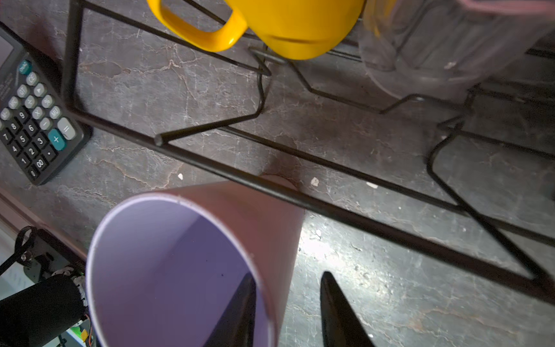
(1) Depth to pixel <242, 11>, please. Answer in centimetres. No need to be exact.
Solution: I'd estimate 10 centimetres.
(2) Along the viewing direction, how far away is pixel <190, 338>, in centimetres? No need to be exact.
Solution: Looks like 12 centimetres.
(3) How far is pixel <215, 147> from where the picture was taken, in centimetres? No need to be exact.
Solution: Its depth is about 22 centimetres.
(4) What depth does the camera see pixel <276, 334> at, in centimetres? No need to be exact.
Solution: 8 centimetres.
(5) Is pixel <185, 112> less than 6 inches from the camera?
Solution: No.
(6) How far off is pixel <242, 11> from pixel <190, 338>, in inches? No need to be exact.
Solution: Looks like 6 inches.
